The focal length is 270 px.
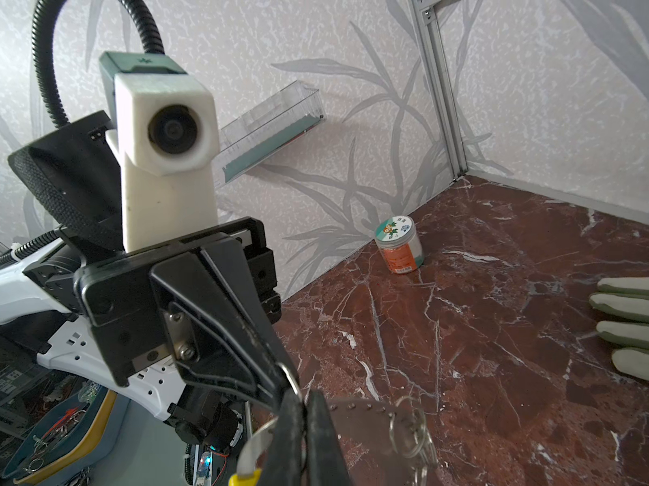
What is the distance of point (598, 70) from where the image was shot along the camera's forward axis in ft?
1.460

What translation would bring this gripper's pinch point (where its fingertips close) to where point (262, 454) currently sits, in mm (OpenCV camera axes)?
(-19, 40, 29)

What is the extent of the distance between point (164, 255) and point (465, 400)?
0.424 m

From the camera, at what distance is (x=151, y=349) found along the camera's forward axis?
0.460ft

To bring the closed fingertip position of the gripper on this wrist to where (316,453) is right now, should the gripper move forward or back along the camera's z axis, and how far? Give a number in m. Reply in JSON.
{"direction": "back", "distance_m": 0.029}

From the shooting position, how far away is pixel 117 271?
0.119 metres

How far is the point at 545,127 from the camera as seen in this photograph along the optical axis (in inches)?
21.97

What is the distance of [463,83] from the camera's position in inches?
25.97

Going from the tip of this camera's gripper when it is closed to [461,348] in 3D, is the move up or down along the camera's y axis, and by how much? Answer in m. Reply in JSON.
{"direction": "down", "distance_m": 0.103}

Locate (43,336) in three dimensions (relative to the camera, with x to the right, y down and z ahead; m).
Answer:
(-0.374, 0.116, 0.330)

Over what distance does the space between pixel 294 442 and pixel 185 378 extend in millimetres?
96

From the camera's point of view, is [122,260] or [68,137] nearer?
[122,260]

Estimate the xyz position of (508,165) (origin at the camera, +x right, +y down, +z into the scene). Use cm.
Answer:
(42.2, -17.0, 67.9)

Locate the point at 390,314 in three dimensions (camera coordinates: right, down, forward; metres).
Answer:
(0.124, 0.131, 0.547)

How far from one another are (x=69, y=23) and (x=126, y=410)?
2.654ft

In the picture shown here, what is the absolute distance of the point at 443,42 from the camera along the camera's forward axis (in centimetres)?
64.2

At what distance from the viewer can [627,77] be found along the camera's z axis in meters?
0.424

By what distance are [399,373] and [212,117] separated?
45.3 centimetres

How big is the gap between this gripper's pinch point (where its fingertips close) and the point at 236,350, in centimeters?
3.0

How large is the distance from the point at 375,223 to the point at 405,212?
96 millimetres

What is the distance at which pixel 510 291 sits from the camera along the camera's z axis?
1.560 ft

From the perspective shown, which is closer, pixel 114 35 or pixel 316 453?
pixel 316 453

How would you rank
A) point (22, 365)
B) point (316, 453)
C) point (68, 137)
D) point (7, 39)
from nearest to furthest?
point (316, 453) → point (68, 137) → point (22, 365) → point (7, 39)

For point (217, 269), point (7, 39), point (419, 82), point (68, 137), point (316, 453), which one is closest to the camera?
point (316, 453)

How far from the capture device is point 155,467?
0.522m

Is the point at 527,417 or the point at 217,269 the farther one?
the point at 527,417

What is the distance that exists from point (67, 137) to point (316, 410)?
0.196 meters
